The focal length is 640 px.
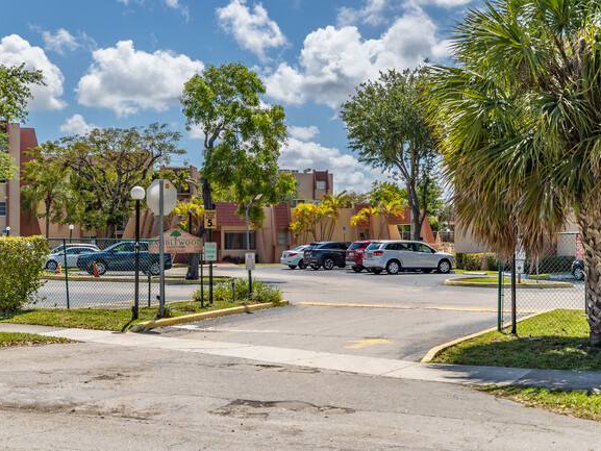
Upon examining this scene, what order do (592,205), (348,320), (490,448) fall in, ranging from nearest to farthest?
(490,448), (592,205), (348,320)

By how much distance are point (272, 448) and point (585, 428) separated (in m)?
3.17

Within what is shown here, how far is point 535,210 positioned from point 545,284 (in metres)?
13.7

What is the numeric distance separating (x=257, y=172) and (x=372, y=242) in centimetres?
836

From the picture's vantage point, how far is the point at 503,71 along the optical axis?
1032cm

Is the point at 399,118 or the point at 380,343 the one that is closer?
the point at 380,343

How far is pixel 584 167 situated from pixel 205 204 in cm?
2104

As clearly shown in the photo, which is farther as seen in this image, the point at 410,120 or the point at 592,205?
the point at 410,120

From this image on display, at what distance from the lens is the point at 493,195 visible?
10.4 meters

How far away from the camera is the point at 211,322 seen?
15.0 meters

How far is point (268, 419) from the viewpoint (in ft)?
21.9

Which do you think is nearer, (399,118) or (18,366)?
(18,366)

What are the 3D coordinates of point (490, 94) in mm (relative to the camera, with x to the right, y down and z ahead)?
(3147, -2178, 10653)

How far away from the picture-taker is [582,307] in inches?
663

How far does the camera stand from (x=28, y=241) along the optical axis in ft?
51.2

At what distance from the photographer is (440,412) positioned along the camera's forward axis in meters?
6.97

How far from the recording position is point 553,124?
30.3 ft

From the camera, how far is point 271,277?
104ft

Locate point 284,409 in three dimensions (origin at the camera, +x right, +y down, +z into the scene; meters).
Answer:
(-0.17, 2.03, 7.10)

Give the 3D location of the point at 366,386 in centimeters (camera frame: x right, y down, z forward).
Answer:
(86, 210, 839)

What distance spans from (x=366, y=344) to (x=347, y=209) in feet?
153

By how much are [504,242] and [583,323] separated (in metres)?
3.71

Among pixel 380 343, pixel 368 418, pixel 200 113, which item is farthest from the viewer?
pixel 200 113
